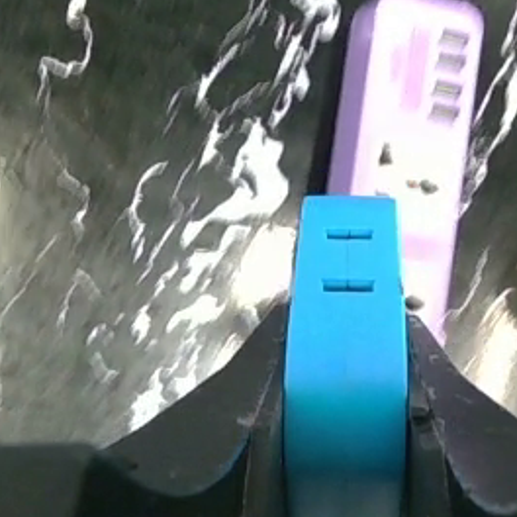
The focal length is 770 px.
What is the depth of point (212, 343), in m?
0.33
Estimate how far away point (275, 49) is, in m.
0.33
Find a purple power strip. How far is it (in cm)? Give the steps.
Position in the image: (412, 53)
Opposite edges: (334, 152), (462, 168)
Size in pixels = √((462 - 334)² + (168 - 152)²) = 129 px
Physical size ≈ 5.5 cm
Depth = focal length × physical size / size in pixels = 770 × 5.5 / 129 = 32.8 cm
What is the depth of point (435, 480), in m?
0.08
